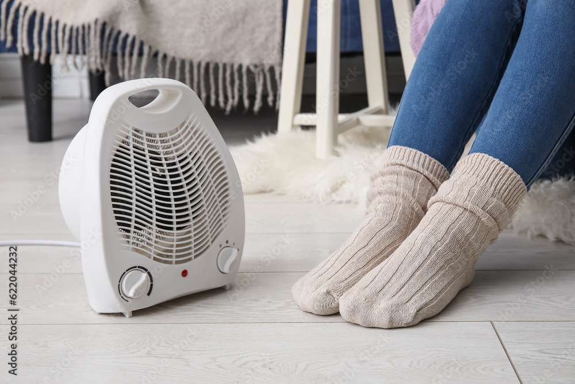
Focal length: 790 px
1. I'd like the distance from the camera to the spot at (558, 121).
It's 88.8 centimeters away.
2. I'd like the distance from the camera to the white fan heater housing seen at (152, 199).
It's 85.0 centimeters away.
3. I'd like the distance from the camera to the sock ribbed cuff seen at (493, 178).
It's 87.8 centimeters away.
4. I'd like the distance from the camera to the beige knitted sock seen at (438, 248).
It's 87.5 centimeters away.
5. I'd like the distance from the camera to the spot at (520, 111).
It's 87.9 centimeters away.
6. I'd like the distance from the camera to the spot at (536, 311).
It's 88.7 centimeters away.
